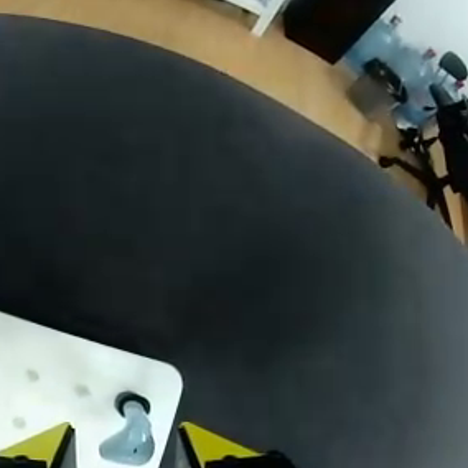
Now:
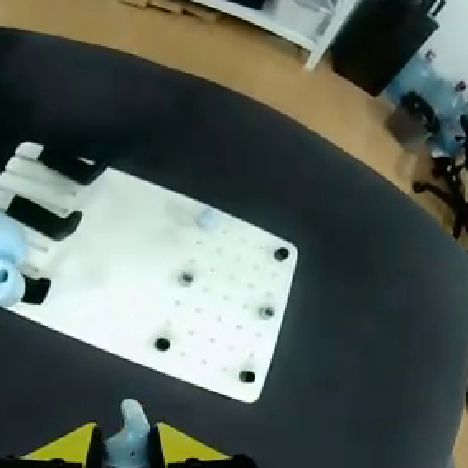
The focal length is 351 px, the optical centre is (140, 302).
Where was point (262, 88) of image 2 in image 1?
[201, 55]
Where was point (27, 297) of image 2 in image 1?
out of view
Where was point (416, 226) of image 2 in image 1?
[429, 251]
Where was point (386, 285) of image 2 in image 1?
[379, 388]
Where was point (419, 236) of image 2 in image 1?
[434, 269]
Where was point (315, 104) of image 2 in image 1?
[264, 72]
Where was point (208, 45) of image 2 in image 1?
[138, 12]
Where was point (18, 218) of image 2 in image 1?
out of view
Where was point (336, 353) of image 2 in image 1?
out of view
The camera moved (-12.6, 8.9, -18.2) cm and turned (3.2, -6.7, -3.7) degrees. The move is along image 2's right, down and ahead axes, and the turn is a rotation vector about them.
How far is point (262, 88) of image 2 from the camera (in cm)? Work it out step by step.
In image 1: (201, 55)
Lens distortion: too large to triangulate
Estimated depth ≈ 129.3 cm
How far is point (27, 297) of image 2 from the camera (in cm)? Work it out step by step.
In image 1: out of view, so can't triangulate
Estimated depth ≈ 26.2 cm
